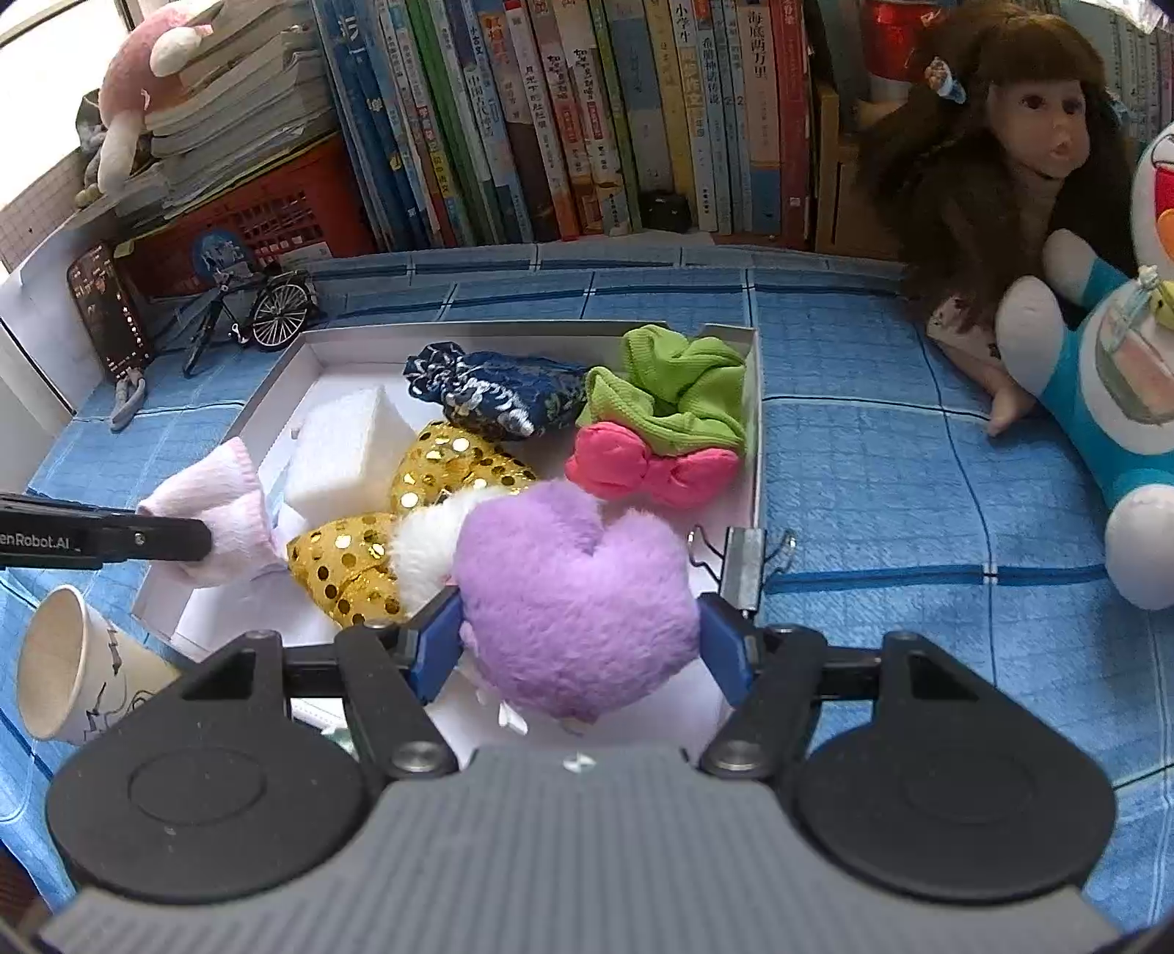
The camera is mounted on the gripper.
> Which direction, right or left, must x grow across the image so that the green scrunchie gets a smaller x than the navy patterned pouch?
left
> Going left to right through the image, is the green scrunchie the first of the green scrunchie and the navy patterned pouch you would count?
no
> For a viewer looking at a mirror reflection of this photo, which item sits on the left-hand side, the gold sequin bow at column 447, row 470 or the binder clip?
the binder clip
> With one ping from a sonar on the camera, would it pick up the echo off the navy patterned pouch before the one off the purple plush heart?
no
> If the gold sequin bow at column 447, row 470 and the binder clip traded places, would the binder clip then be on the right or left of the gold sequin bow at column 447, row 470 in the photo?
left
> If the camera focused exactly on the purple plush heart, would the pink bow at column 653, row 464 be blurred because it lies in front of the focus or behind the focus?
behind the focus
